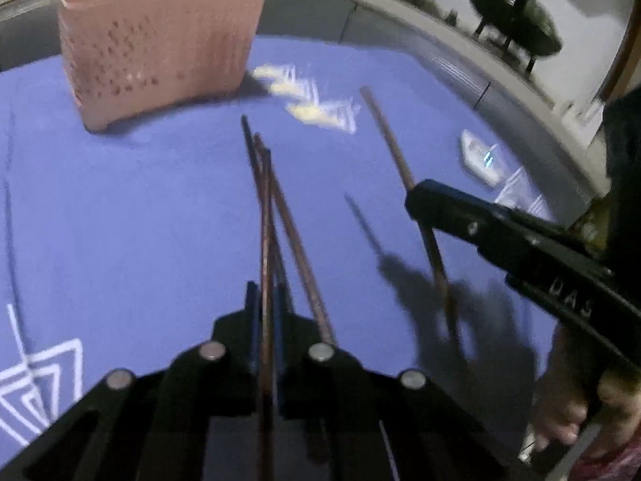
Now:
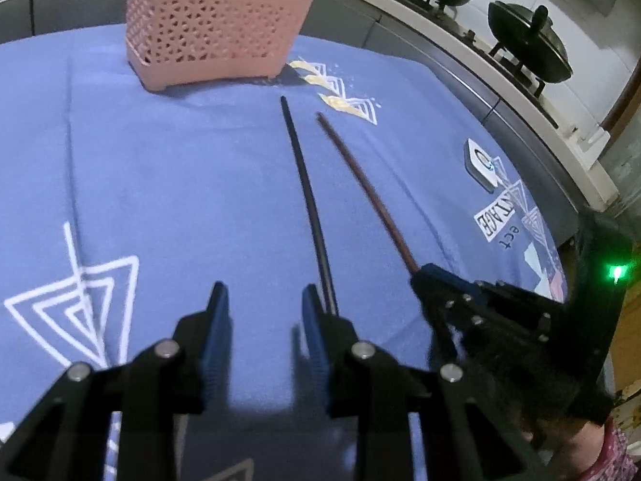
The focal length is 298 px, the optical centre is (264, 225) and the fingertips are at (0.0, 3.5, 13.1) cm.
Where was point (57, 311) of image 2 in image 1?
[14, 397]
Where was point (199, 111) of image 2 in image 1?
[146, 149]
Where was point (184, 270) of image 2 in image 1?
[131, 351]
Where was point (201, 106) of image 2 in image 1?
[148, 143]
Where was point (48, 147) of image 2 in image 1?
out of view
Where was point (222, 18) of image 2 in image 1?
[163, 35]
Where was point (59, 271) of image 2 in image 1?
[9, 358]
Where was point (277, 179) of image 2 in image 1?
[235, 223]
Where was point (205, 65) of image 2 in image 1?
[150, 92]
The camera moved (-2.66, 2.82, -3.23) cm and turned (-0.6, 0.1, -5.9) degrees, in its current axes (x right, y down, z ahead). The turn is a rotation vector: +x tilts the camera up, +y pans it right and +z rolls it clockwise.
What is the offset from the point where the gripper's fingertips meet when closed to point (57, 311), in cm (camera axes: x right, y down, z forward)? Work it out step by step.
Same point in image 1: (14, 397)
Lens distortion: too large to triangulate
Depth ≈ 12.0 cm
Right of the camera ≈ -10.6 cm
Down from the camera ≈ 4.4 cm
Offset = (right, down, depth) − fingertips = (-10.6, 4.4, 12.0) − (0.0, 3.5, 13.1) = (-10.6, 0.9, -1.1) cm
Between the fingers? no
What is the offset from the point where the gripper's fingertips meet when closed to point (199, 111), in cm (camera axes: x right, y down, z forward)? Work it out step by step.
Same point in image 1: (146, 149)
Lens distortion: too large to triangulate
Depth ≈ 22.9 cm
Right of the camera ≈ -5.3 cm
Down from the camera ≈ -9.4 cm
Offset = (right, down, depth) − fingertips = (-5.3, -9.4, 22.9) − (0.0, 3.5, 13.1) = (-5.3, -12.9, 9.8) cm
Between the fingers? no
